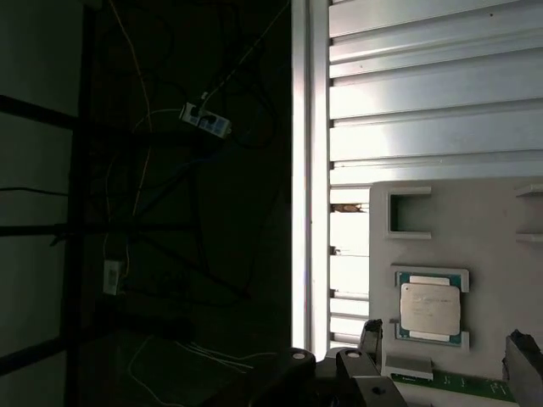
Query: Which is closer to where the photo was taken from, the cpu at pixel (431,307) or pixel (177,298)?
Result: It's the cpu at pixel (431,307).
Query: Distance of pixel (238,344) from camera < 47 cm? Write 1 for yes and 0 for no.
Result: 0
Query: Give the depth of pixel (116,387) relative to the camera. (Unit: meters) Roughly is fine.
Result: Roughly 1.34 m.
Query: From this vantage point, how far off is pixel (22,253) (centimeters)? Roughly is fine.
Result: Around 119 cm.
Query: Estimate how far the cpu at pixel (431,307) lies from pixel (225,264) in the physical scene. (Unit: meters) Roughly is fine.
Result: I'd say 0.99 m.
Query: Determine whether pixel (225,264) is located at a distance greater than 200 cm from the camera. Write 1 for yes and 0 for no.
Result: 0
